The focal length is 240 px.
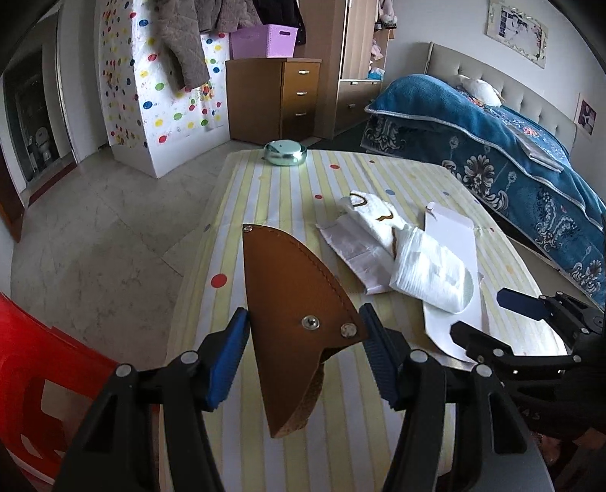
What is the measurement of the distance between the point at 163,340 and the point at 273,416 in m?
0.642

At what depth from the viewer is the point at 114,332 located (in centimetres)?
52.6

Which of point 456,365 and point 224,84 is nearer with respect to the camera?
point 456,365

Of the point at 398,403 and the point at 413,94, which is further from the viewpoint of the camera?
the point at 413,94

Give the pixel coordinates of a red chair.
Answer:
(33, 360)

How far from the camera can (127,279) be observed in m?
0.672

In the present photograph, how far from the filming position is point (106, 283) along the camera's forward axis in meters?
0.647

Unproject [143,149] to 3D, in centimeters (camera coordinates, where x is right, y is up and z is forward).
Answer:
(-89.0, 55.2, 101.7)

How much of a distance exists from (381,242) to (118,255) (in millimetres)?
984

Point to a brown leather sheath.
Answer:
(293, 299)

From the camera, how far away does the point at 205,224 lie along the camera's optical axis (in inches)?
10.10

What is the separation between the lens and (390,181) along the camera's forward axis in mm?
339

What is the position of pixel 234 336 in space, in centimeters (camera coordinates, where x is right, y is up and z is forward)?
(-2.9, -3.8, 9.1)

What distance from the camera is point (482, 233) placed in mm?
272

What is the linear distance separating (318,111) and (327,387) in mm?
1639

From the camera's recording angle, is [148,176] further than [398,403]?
Yes

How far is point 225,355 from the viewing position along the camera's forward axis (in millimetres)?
78

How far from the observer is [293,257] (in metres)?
0.135

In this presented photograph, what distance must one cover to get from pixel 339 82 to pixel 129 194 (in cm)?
143.6
